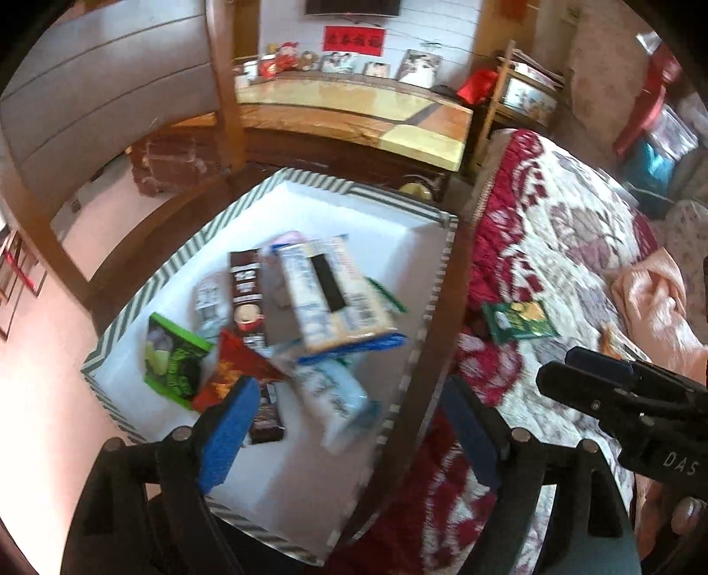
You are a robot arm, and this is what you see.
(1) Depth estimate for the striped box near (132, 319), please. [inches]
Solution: 7.1 in
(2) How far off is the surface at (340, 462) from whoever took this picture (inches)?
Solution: 6.2 in
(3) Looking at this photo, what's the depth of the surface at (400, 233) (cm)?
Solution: 29.7 cm
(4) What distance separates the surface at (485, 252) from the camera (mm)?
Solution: 332 mm
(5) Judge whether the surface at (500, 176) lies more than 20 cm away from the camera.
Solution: yes
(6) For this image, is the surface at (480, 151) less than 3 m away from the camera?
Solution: yes
